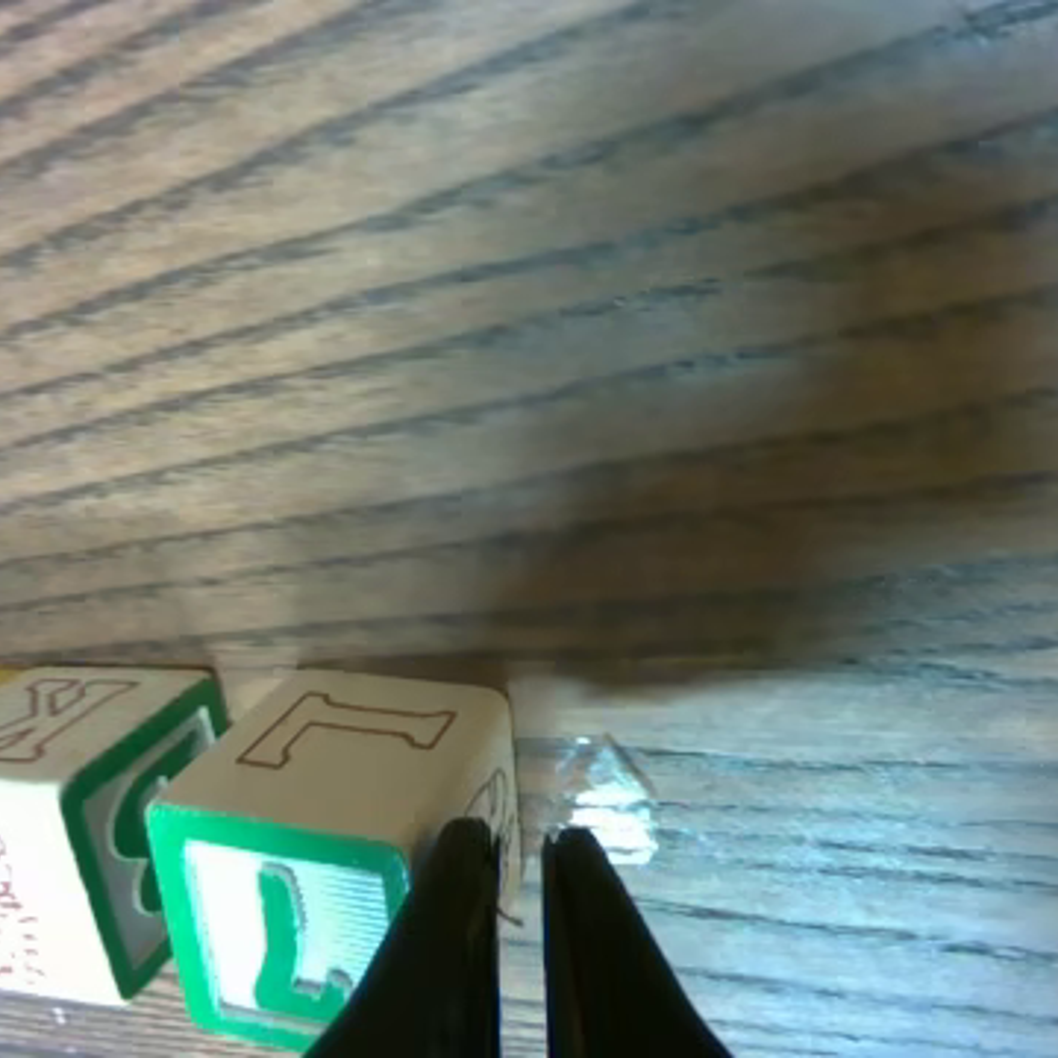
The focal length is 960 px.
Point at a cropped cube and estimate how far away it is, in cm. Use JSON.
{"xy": [298, 821], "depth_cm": 9.4}
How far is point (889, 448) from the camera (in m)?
0.094
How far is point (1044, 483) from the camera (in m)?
0.091
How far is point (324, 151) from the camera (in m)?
0.100
